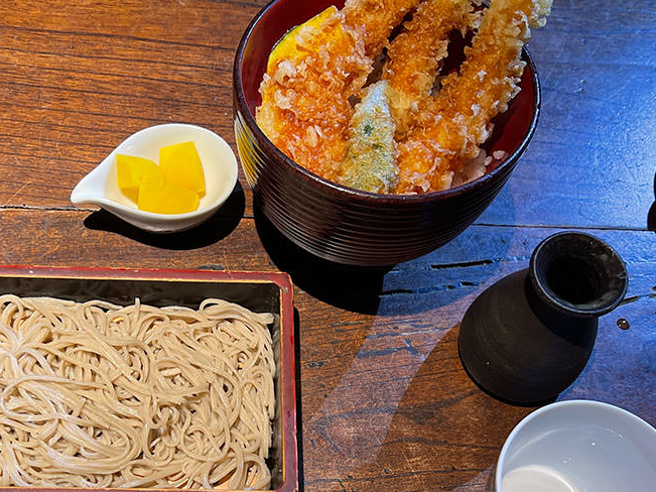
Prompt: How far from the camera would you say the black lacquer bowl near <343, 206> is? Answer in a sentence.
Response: The camera depth at the black lacquer bowl near <343, 206> is 36.5 cm.

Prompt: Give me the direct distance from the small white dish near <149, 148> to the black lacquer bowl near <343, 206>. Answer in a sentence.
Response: Between the small white dish near <149, 148> and the black lacquer bowl near <343, 206>, the distance is 13.4 cm.

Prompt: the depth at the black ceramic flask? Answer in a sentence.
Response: The camera sees the black ceramic flask at a depth of 38.0 cm.

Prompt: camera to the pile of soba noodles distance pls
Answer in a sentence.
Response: The pile of soba noodles has a depth from the camera of 41.4 cm.

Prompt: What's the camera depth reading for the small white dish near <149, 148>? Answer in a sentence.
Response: The depth of the small white dish near <149, 148> is 46.5 cm.

